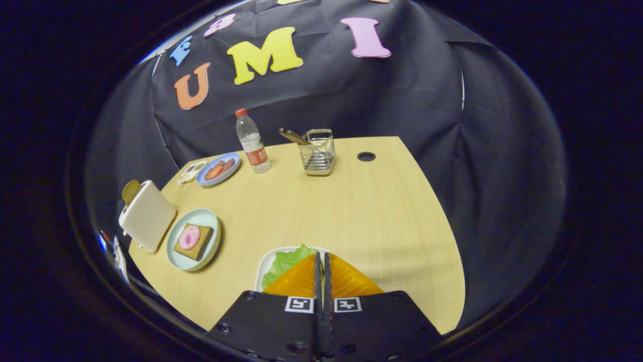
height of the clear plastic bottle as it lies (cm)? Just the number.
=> 22.3
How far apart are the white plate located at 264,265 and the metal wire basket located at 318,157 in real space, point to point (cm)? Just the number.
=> 30.1
